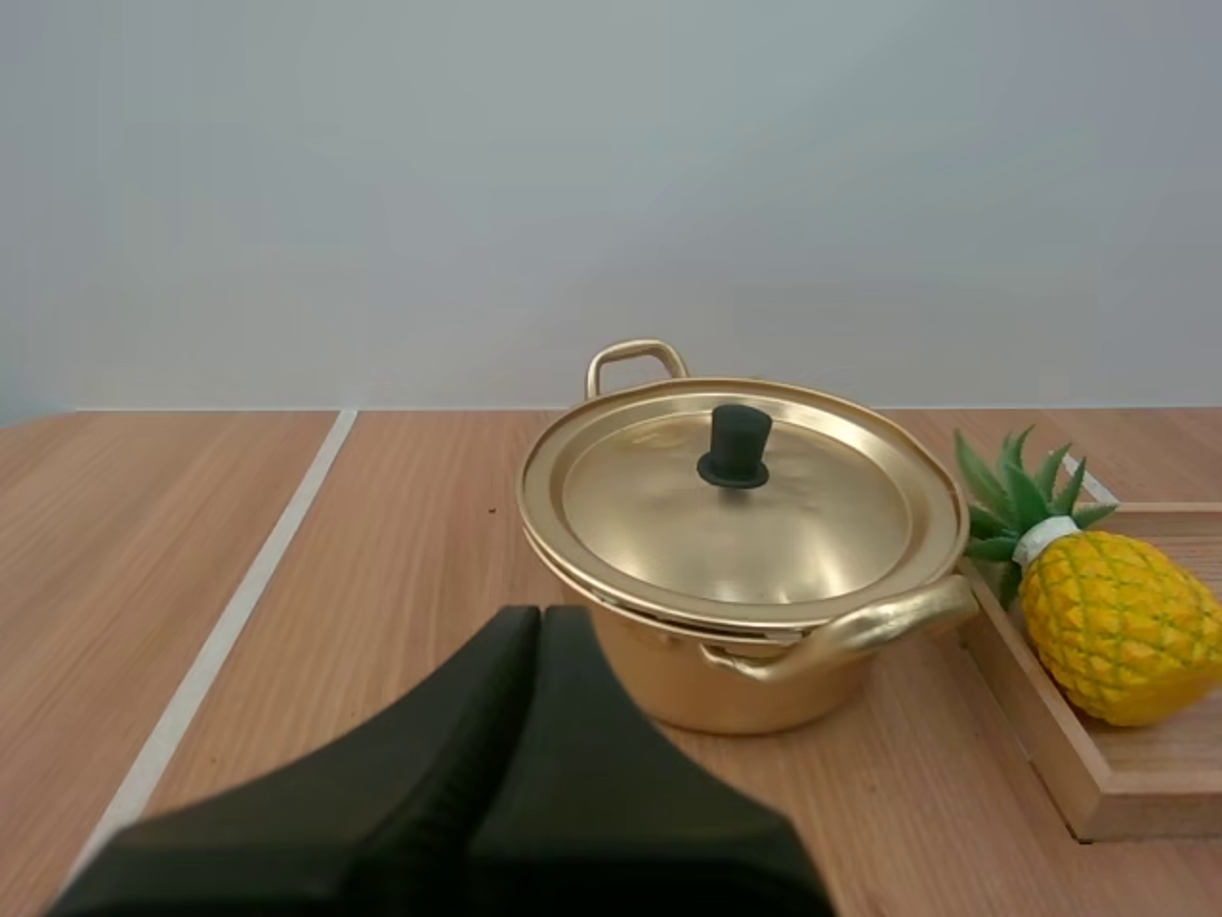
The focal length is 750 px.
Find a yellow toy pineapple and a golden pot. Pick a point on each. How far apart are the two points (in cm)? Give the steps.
Yellow toy pineapple: pixel (1121, 625), depth: about 24.4 cm
Golden pot: pixel (757, 533), depth: about 25.8 cm
Offset across the image: about 12.3 cm
Depth offset = 25.8 - 24.4 = 1.4 cm
Total distance = sqrt(offset across the image^2 + depth offset^2) = sqrt(12.3^2 + 1.4^2) = 12.4 cm
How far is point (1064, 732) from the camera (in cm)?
24.7
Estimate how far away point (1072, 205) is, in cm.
44.1
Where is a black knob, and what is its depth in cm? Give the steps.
Location: (732, 463)
Edge pixels: (732, 488), (735, 406)
Apparent span = sqrt((735 - 732)^2 + (488 - 406)^2) = 82 px
True span: about 3.1 cm
Distance = focal length * true span / apparent span = 750 * 3.1 / 82 = 28.4 cm
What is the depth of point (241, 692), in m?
0.286
